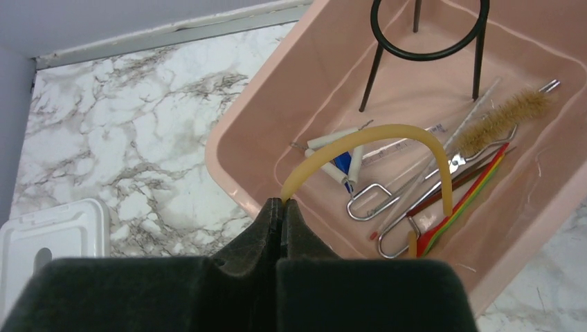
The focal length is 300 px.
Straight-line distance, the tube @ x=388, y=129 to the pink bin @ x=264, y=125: 5.7 in.
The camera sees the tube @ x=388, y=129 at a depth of 5.7 in.
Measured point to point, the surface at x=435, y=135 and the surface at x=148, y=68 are 16.8 in apart.
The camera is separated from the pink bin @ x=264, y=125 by 10.5 in.
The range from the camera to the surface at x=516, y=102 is 11.3 in.
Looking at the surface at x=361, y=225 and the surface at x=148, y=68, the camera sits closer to the surface at x=361, y=225.
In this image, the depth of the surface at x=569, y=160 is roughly 7.1 in.
